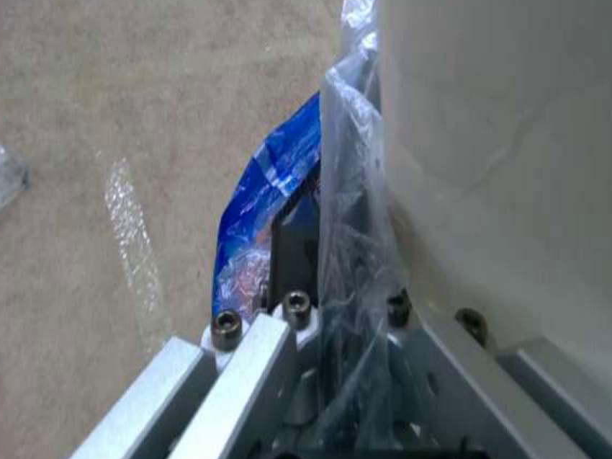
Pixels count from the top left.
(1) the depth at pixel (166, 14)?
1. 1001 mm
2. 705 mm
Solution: 2
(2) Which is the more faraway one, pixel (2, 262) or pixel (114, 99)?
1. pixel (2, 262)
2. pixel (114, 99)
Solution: 2
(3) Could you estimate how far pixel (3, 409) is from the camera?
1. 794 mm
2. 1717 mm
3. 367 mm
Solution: 3
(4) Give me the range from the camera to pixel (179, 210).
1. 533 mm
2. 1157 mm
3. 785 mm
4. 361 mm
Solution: 1
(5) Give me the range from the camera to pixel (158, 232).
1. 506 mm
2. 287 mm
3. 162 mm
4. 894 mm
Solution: 1
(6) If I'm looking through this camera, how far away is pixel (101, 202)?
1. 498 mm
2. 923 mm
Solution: 1
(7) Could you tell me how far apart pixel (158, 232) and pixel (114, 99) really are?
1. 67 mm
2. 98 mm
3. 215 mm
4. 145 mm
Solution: 3
